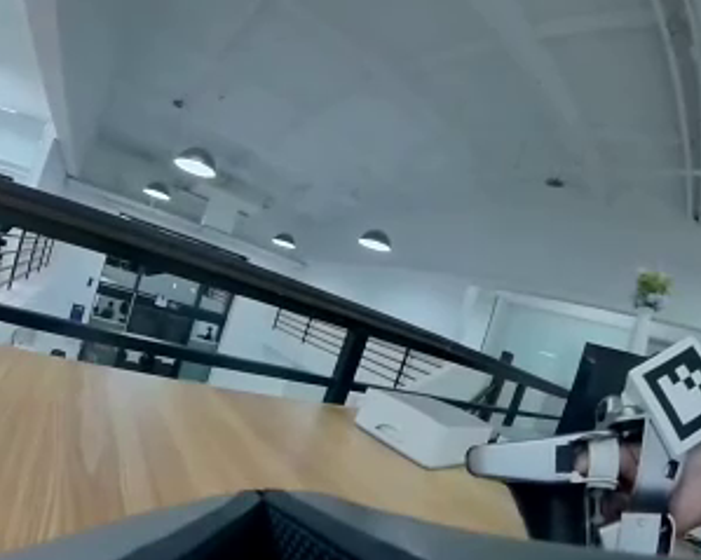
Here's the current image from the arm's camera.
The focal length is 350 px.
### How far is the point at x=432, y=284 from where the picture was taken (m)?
It's about 6.89 m away.

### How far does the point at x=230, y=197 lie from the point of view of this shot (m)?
Its depth is about 6.82 m.

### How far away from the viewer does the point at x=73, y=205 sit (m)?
Somewhere near 0.52 m.

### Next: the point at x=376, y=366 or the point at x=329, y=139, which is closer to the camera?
The point at x=329, y=139, I think.

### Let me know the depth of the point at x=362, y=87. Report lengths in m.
About 3.91 m.

